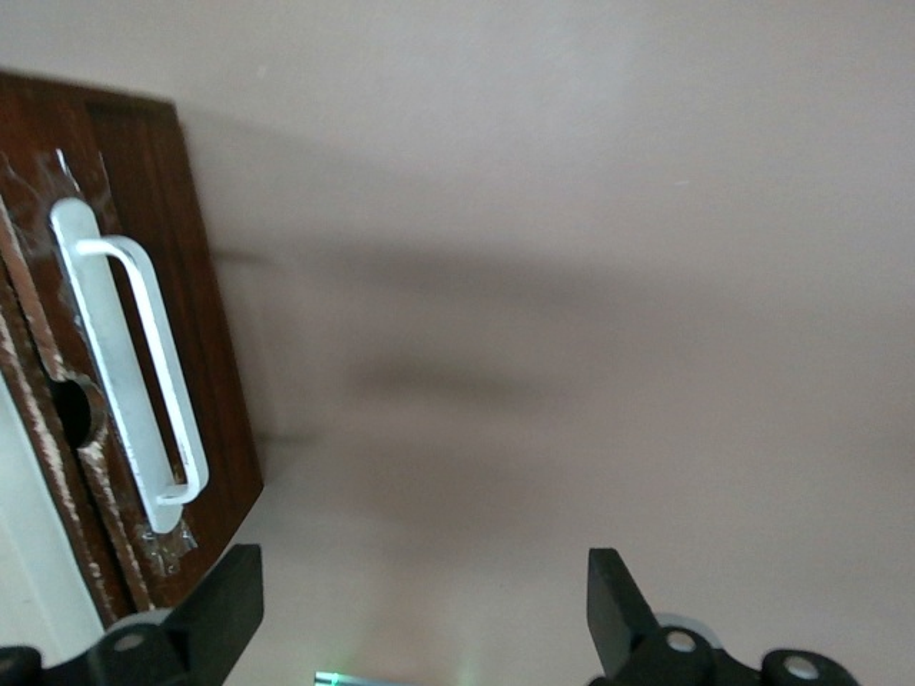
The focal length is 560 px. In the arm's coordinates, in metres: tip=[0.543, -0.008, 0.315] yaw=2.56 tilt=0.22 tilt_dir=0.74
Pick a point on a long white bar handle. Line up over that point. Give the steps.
Long white bar handle: pixel (83, 249)
Spot straight below the gripper: (464, 270)
Error right in the image ≈ -0.202 m
Error up in the image ≈ 0.052 m
Image right, in the arm's axes = (cos(yaw), sin(yaw)) = (cos(2.56), sin(2.56)) = (-0.836, 0.549)
Image up, in the arm's axes = (-sin(yaw), cos(yaw)) = (-0.549, -0.836)
Move = error right × image right + error up × image up = -0.202 × (-0.836, 0.549) + 0.052 × (-0.549, -0.836) = (0.140, -0.154) m
Target = tip + move = (0.543, -0.008) + (0.140, -0.154) = (0.683, -0.162) m
Distance to move = √(0.140² + (-0.154)²) = 0.208 m
Lined up before the move (within 0.02 m)? 0.208 ≥ 0.02, so no
